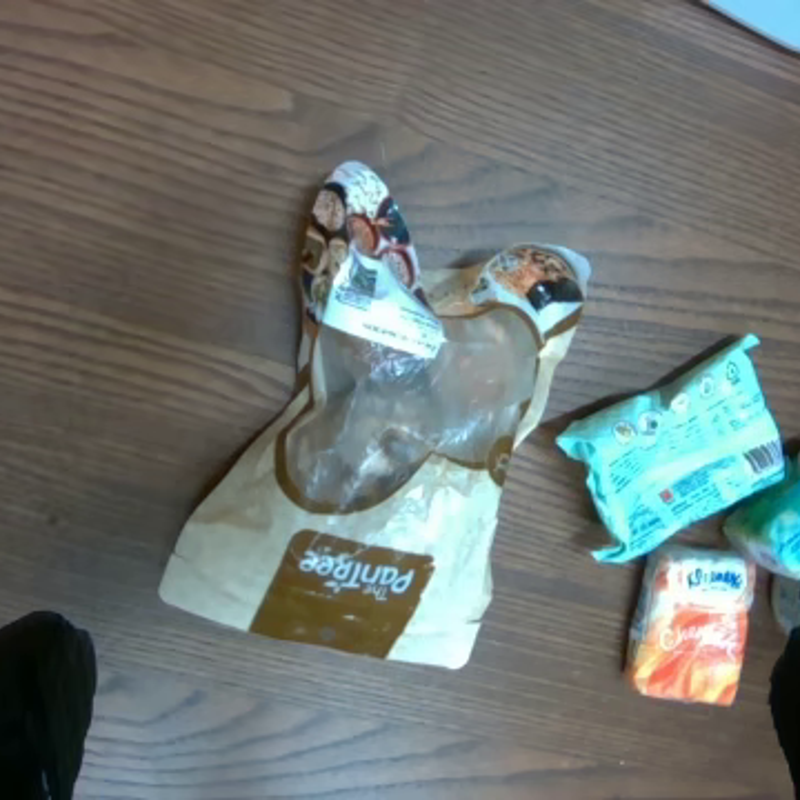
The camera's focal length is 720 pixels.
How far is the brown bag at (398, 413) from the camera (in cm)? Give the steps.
Real span ≈ 18.7 cm
Endpoints: (305, 642), (457, 269)
Span in pixels = sqrt((457 - 305)^2 + (642 - 269)^2) = 403 px
Depth = focal length * real span / span in pixels = 720 * 18.7 / 403 = 33.4 cm
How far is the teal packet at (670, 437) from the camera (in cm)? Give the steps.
Real span ≈ 6.9 cm
Endpoints: (647, 391), (709, 514)
Span in pixels = sqrt((709 - 647)^2 + (514 - 391)^2) = 138 px
Depth = focal length * real span / span in pixels = 720 * 6.9 / 138 = 36.0 cm
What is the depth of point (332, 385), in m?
0.32
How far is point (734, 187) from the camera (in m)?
0.37
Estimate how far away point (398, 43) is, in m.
0.34
